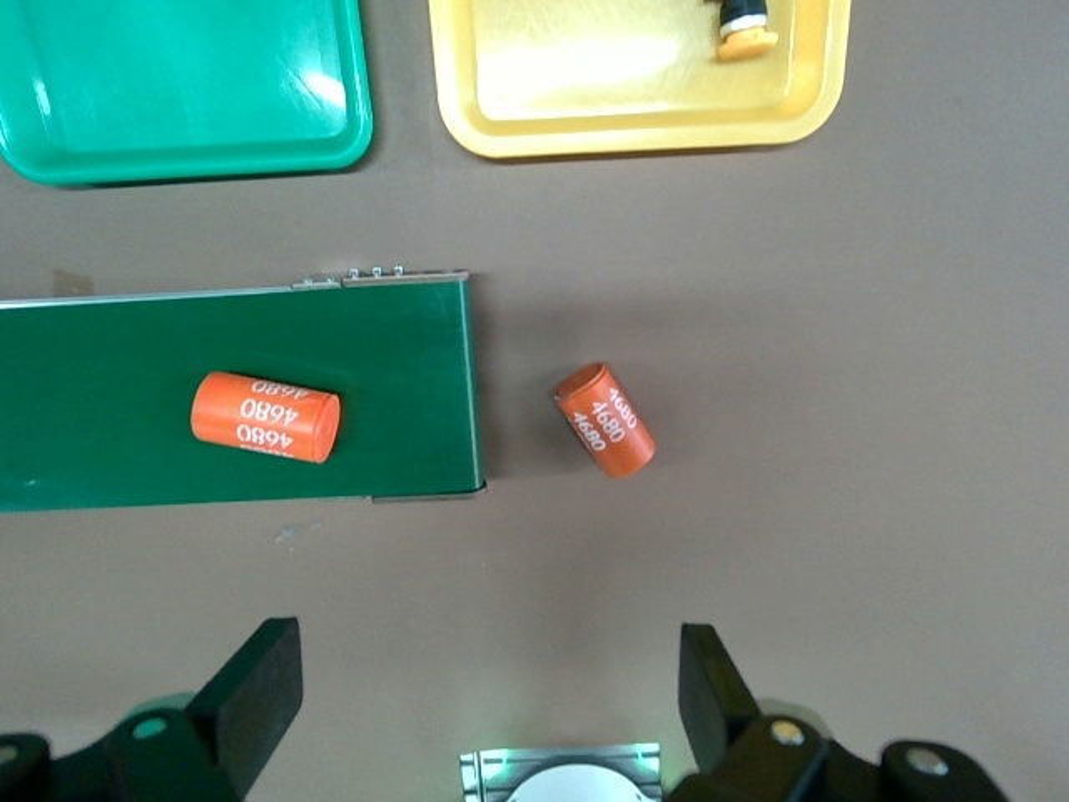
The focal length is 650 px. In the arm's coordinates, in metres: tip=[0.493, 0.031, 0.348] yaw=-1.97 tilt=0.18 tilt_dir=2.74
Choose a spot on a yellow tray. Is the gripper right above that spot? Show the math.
Yellow tray: at (540, 76)
Where the gripper would land: (519, 347)
Offset right in the image ~ 0.019 m
Offset up in the image ~ 0.191 m
Image right, in the arm's axes = (cos(yaw), sin(yaw)) = (cos(-1.97), sin(-1.97)) = (-0.389, -0.921)
Image up, in the arm's axes = (-sin(yaw), cos(yaw)) = (0.921, -0.389)
Move = offset right * image right + offset up * image up = 0.019 * (-0.389, -0.921) + 0.191 * (0.921, -0.389) = (0.169, -0.092) m
Goal = tip + move = (0.493, 0.031) + (0.169, -0.092) = (0.662, -0.061) m
Length of the move = sqrt(0.169**2 + (-0.092)**2) = 0.192 m
Lined up (within 0.02 m)? 0.192 >= 0.02, so no
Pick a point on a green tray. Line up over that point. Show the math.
Green tray: at (102, 375)
Where the gripper would land: (519, 347)
Offset right in the image ~ -0.282 m
Offset up in the image ~ 0.000 m
Image right, in the arm's axes = (cos(yaw), sin(yaw)) = (cos(-1.97), sin(-1.97)) = (-0.389, -0.921)
Image up, in the arm's axes = (-sin(yaw), cos(yaw)) = (0.921, -0.389)
Move = offset right * image right + offset up * image up = -0.282 * (-0.389, -0.921) + 0.000 * (0.921, -0.389) = (0.110, 0.260) m
Goal = tip + move = (0.493, 0.031) + (0.110, 0.260) = (0.603, 0.291) m
Length of the move = sqrt(0.110**2 + 0.260**2) = 0.282 m
Lined up already (within 0.02 m)? 0.282 >= 0.02, so no
